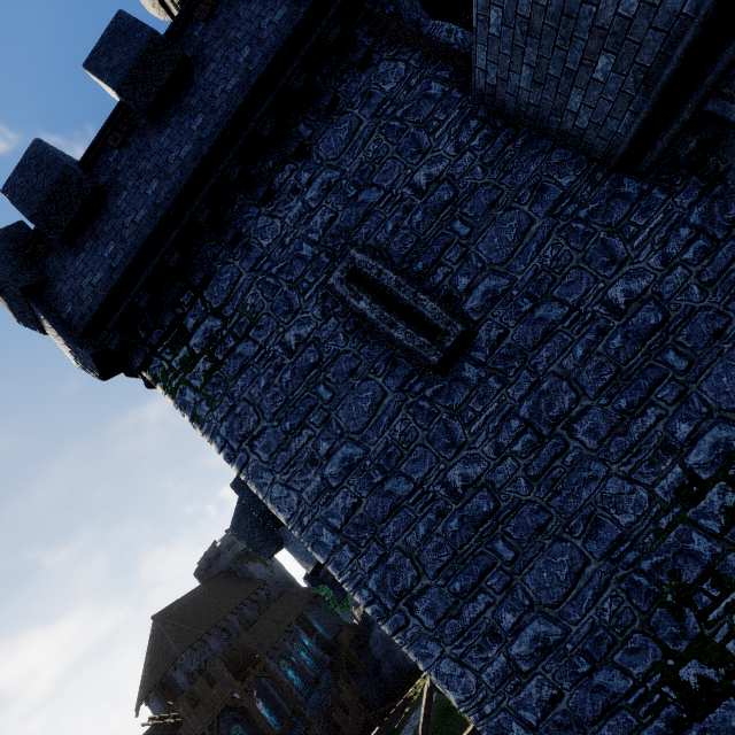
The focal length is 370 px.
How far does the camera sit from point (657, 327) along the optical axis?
5.07 metres

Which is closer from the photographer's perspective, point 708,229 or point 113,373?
point 708,229

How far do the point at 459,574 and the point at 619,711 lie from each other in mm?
2422

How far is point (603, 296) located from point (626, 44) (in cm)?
286

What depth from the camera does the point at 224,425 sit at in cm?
667

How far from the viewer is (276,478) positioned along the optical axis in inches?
248

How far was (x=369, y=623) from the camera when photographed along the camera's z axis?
159ft

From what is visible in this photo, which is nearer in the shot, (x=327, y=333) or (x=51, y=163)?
(x=327, y=333)

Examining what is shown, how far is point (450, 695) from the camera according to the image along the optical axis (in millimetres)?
5367

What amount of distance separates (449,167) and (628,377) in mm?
4250

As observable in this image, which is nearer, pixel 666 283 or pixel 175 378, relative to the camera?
pixel 666 283

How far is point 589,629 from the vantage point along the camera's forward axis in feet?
16.0

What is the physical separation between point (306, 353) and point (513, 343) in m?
3.39

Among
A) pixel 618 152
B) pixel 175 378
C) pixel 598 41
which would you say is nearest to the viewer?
pixel 598 41

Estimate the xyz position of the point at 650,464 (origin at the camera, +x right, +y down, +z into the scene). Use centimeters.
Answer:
(379, 130, 491)

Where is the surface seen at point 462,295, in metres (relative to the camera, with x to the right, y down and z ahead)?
(1.50, -1.14, 5.81)

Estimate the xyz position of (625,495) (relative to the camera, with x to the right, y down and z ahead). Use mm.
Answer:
(3472, 1724, 4949)

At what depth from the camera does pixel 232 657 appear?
2908 cm

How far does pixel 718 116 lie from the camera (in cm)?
438

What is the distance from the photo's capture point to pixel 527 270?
220 inches

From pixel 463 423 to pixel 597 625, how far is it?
3108mm

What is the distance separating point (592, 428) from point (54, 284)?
10.2 metres

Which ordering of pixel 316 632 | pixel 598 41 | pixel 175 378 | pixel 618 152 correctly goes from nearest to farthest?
pixel 598 41
pixel 618 152
pixel 175 378
pixel 316 632
